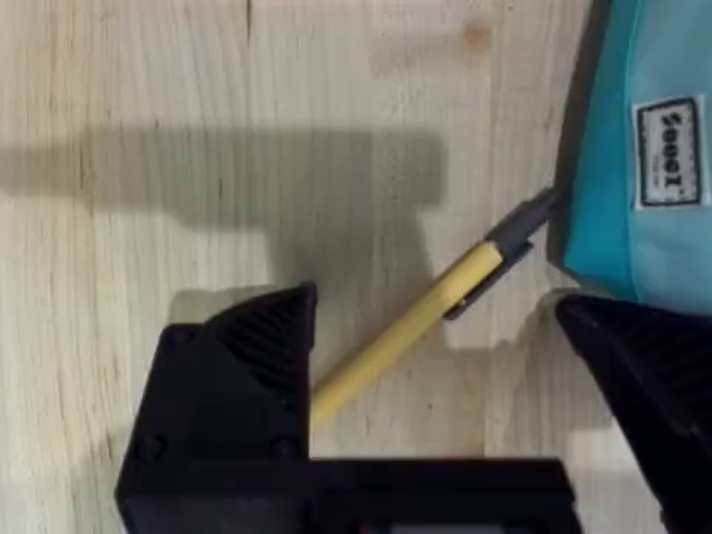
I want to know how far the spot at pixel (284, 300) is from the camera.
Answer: Its depth is about 17.6 cm.
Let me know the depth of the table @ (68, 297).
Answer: Roughly 18.8 cm from the viewpoint.
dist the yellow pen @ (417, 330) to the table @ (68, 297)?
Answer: I get 12.8 cm.
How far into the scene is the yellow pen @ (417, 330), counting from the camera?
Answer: Somewhere near 20.5 cm.
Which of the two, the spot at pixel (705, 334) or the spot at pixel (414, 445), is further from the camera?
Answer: That would be the spot at pixel (414, 445).
